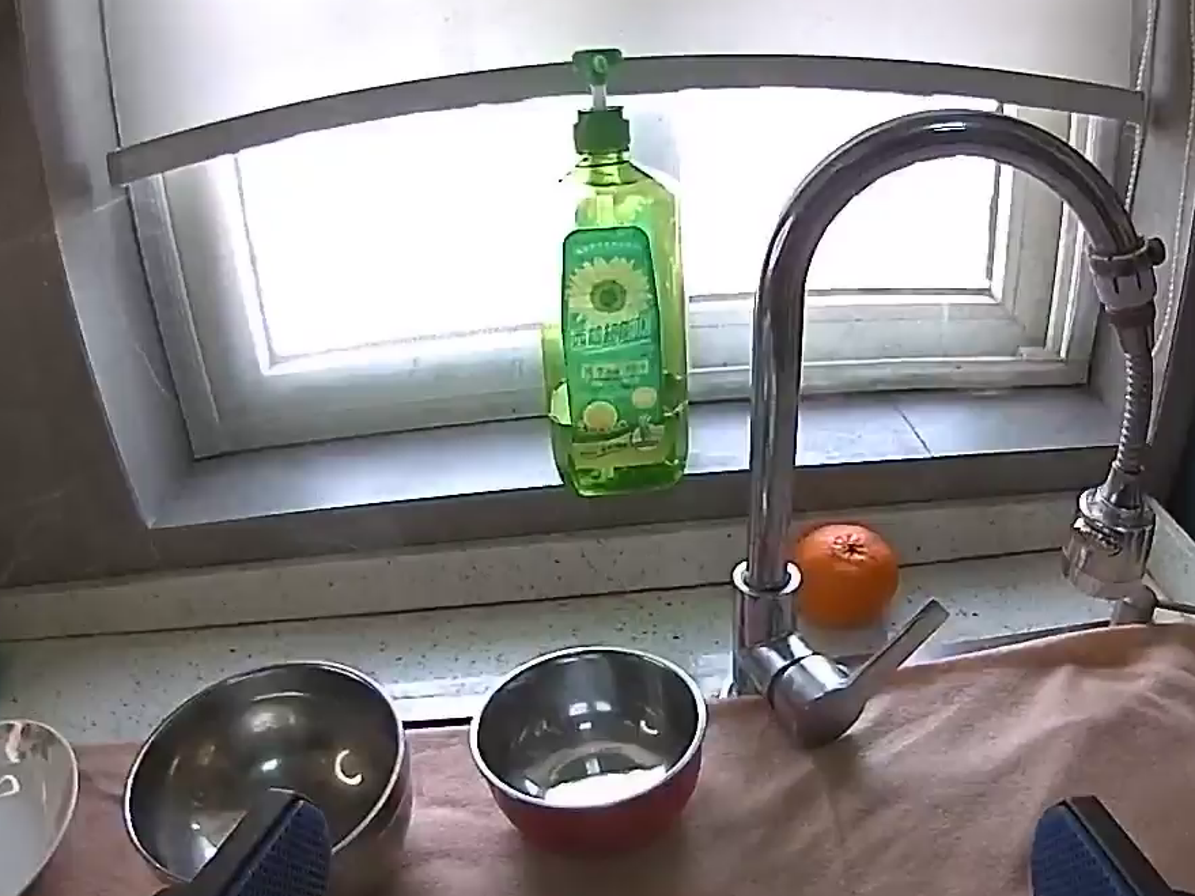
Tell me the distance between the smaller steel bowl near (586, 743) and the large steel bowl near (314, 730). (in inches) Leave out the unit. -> 5.6
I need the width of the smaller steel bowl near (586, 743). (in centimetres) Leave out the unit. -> 11.1
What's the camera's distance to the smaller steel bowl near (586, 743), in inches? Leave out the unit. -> 16.9
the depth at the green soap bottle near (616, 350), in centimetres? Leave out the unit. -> 50.0
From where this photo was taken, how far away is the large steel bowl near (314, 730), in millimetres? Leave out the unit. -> 386
